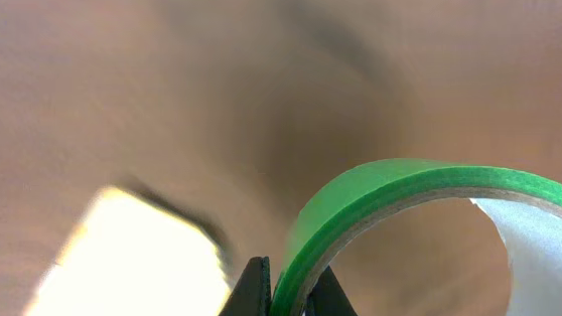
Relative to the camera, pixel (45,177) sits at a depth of 215 mm.
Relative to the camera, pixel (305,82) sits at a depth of 257 mm.
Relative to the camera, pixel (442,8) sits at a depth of 295 mm.
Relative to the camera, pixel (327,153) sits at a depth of 247 mm.
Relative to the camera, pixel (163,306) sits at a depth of 207 mm.
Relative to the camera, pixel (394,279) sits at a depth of 231 mm.
